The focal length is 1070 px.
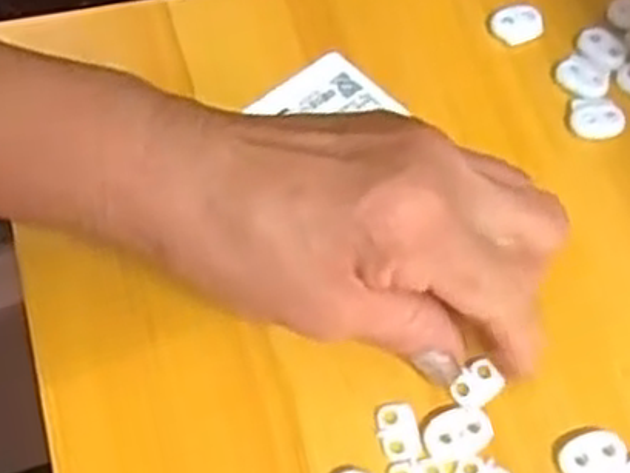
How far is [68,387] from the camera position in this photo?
0.351 m

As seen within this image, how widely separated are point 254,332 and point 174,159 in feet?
0.268

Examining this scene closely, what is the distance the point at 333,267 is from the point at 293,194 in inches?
0.94

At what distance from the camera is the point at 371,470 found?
340mm

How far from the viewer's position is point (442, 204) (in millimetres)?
302

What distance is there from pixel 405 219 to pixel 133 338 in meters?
0.113

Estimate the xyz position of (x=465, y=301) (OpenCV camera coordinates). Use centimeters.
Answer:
(4.5, 1.9, 31.7)

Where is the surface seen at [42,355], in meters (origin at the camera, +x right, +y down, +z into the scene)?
(-0.088, 0.038, 0.354)

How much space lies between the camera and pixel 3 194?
1.028 ft

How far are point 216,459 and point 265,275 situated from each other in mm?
70

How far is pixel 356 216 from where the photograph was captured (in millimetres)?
293

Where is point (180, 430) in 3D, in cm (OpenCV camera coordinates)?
(-4.3, 6.2, 34.8)

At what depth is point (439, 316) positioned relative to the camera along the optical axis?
1.108ft

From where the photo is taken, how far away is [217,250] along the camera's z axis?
309 mm

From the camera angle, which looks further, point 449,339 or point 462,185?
point 449,339

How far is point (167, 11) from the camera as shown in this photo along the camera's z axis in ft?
1.459

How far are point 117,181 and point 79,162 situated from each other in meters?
0.012

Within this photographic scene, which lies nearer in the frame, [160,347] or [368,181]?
[368,181]

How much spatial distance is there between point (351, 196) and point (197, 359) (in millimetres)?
96

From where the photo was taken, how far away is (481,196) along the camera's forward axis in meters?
0.315

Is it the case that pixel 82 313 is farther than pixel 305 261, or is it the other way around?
pixel 82 313
